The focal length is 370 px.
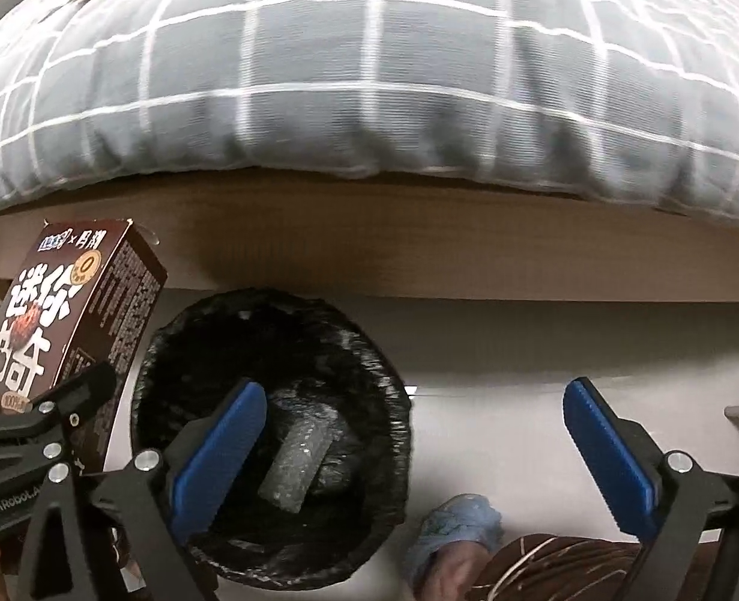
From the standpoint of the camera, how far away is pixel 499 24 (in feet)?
0.33

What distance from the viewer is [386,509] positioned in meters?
0.28

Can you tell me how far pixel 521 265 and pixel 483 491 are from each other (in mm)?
402

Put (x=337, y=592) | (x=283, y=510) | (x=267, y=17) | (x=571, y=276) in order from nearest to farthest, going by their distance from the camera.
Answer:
1. (x=267, y=17)
2. (x=571, y=276)
3. (x=283, y=510)
4. (x=337, y=592)

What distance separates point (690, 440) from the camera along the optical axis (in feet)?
1.53

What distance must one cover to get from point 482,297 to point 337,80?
25.0cm

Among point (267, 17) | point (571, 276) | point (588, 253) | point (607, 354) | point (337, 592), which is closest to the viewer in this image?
point (267, 17)

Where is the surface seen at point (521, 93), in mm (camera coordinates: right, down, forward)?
(54, -77, 113)

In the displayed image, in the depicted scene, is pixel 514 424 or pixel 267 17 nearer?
pixel 267 17

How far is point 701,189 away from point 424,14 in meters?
0.15

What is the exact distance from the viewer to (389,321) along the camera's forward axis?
23.75 inches

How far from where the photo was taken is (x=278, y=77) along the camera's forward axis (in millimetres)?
112

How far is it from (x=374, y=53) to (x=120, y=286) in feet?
0.52

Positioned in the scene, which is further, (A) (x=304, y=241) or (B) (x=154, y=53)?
(A) (x=304, y=241)

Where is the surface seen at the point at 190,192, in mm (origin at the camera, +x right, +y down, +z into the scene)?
(-105, -60, 190)

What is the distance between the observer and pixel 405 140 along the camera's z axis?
0.12 metres

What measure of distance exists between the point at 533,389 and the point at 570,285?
0.32 m

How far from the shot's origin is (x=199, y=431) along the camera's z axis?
0.08 m

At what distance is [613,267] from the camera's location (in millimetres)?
247

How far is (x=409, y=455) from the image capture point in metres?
0.29

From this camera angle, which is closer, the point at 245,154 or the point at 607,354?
the point at 245,154

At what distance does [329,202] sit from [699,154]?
0.629 ft

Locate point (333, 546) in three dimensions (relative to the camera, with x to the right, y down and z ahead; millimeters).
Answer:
(-40, 222, 282)
